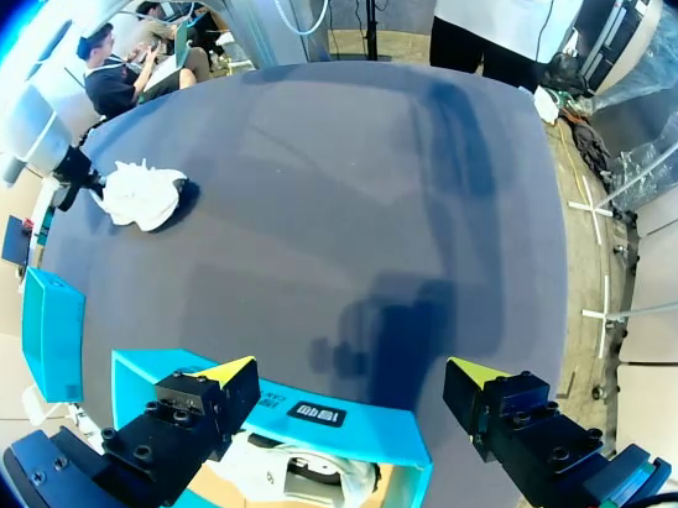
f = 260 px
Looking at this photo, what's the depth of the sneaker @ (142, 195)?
357 mm
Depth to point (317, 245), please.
363 mm
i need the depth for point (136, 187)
356 mm
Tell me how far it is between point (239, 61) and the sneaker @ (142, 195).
1749 mm
